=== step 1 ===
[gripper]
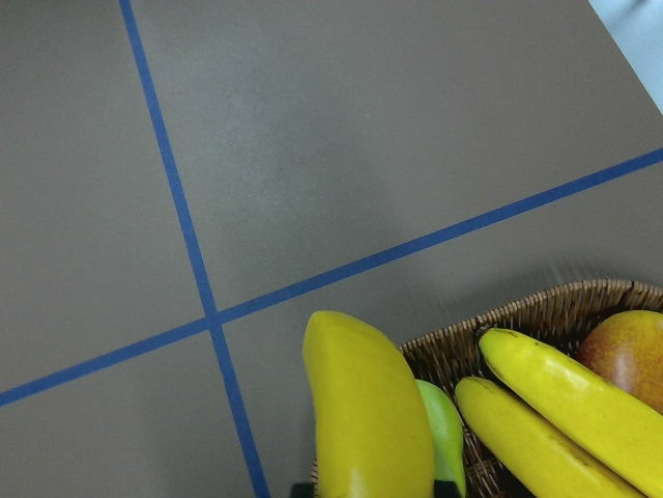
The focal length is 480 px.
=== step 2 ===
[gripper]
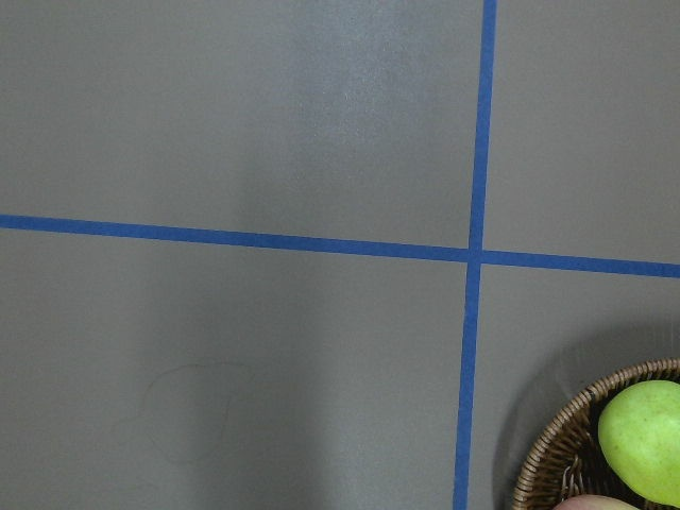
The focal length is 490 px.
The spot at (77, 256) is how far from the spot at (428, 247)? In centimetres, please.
25.7 centimetres
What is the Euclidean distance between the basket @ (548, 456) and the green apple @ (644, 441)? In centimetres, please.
6.1 centimetres
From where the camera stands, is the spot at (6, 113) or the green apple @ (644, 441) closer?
The green apple @ (644, 441)
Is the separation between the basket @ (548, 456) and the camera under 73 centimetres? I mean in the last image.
Yes
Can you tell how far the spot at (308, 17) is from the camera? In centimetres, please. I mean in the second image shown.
37.0 centimetres
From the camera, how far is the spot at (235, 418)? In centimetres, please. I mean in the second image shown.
34.9 centimetres
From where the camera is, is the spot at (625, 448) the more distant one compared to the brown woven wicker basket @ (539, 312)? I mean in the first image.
No
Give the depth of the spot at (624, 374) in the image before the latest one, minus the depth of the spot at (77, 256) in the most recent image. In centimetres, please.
-6.5 centimetres
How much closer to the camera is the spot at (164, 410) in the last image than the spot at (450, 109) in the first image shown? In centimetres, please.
6.7 centimetres
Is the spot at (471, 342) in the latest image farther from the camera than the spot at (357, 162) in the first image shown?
No
